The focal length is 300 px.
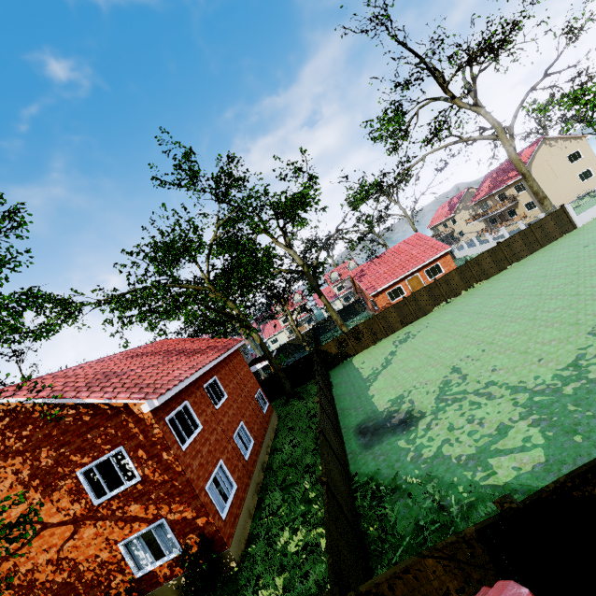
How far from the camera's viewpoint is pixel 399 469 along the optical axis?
10.6 m

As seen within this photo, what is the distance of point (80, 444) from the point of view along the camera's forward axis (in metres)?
10.9

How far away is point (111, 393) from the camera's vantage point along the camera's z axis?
10.7m

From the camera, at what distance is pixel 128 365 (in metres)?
15.0

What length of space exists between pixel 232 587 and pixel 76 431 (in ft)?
24.9

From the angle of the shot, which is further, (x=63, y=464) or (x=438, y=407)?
(x=438, y=407)

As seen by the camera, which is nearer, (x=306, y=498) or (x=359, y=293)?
(x=306, y=498)

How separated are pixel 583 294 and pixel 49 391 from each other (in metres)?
24.4

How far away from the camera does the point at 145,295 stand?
16.5 meters

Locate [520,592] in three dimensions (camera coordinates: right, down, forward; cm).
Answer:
(202, 268, 271)

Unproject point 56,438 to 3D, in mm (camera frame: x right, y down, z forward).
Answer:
(-8812, 5140, 10899)

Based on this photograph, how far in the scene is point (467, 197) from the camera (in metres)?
62.4

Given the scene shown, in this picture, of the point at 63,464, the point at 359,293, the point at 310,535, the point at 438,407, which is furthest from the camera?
the point at 359,293

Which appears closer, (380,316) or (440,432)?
(440,432)

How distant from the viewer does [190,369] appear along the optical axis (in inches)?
564

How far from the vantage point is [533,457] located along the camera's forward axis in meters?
8.42

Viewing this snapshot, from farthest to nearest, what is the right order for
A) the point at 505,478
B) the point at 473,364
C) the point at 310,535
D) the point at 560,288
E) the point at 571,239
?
1. the point at 571,239
2. the point at 560,288
3. the point at 473,364
4. the point at 310,535
5. the point at 505,478

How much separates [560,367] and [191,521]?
1474 cm

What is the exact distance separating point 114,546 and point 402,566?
440 inches

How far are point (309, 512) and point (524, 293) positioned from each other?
18.8 m

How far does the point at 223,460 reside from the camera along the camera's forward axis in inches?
527

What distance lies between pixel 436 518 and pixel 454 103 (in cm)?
4580

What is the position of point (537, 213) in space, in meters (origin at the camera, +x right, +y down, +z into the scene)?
(34.78, -12.23, 43.43)
